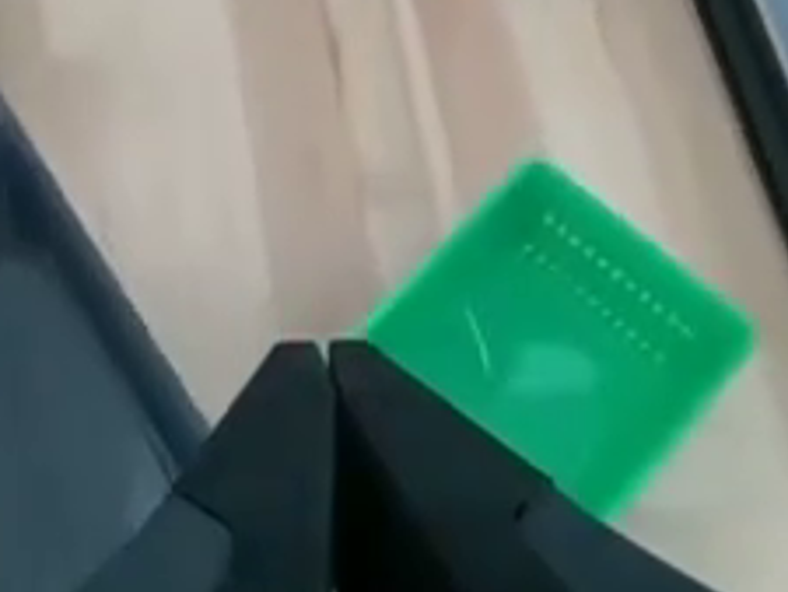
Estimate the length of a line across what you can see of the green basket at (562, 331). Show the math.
True size ≈ 12.0 cm
Opposite edges: (445, 241), (689, 430)
Apparent size = √((689 − 445)² + (430 − 241)²) = 309 px
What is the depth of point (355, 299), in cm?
52.0
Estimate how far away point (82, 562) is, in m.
0.453
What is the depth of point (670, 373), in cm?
47.7
